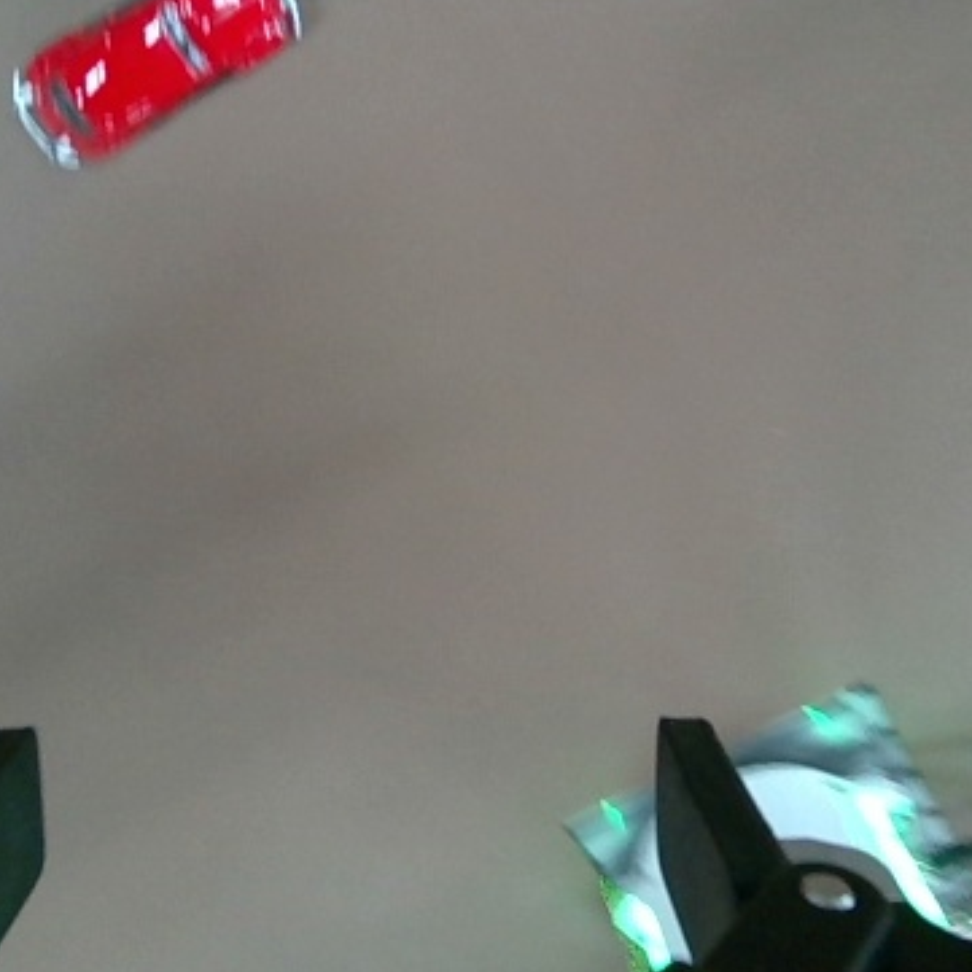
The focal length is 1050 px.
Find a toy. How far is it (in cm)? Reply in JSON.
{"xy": [157, 52], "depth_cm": 40.5}
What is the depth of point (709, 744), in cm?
13.9
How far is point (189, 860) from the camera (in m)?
0.599
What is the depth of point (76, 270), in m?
0.448
